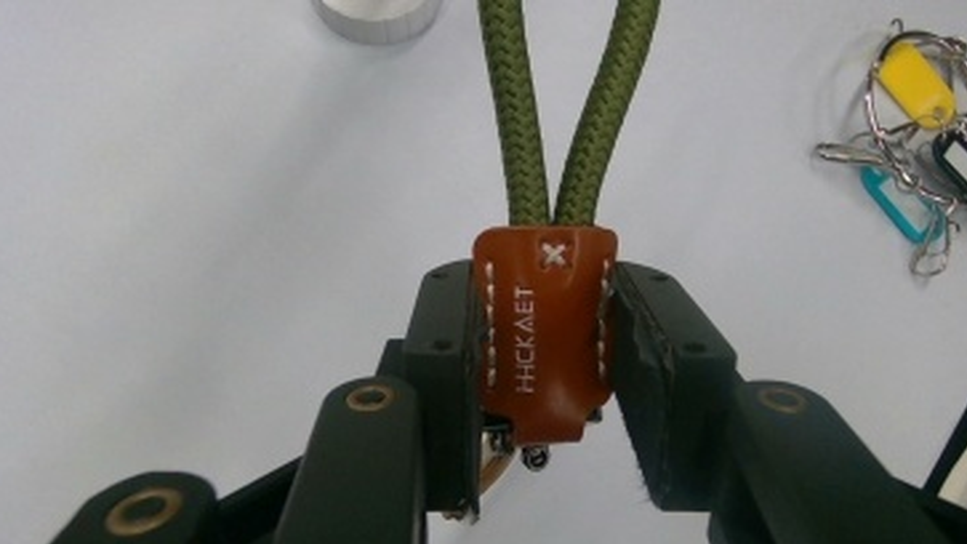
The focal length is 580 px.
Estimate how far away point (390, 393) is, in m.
0.077
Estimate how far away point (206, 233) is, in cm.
23.7
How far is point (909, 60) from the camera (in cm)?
27.8
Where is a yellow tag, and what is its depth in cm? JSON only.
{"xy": [909, 78], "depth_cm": 27.8}
